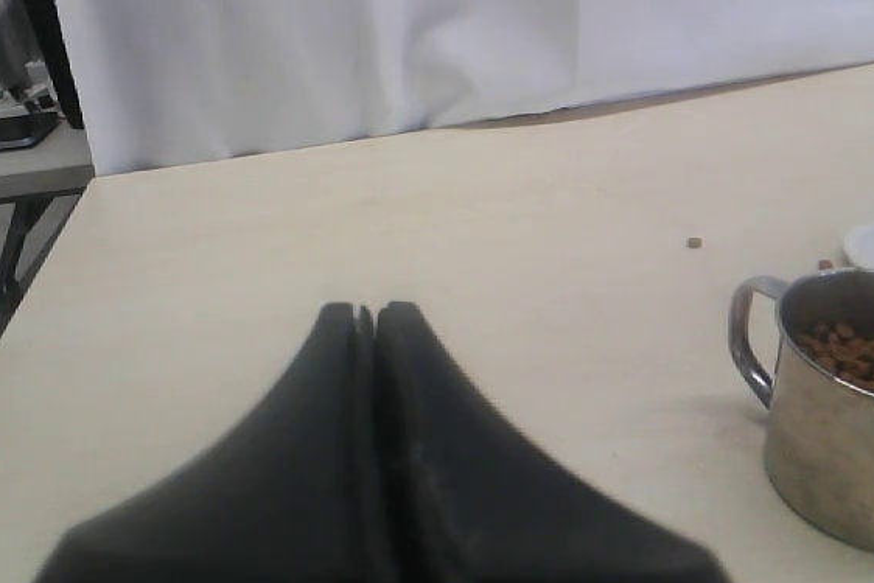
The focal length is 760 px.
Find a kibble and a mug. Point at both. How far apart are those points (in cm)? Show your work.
Kibble: at (846, 355), depth ~ 31.3 cm
Mug: at (823, 434), depth ~ 28.5 cm
Gap in the image plane ~ 3.4 cm
Depth gap = 31.3 - 28.5 = 2.8 cm
Total distance = sqrt(gap in the image plane**2 + depth gap**2) = sqrt(3.4**2 + 2.8**2) = 4.4 cm
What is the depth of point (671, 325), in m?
0.419
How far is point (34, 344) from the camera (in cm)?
48.3
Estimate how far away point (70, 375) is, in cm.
45.1
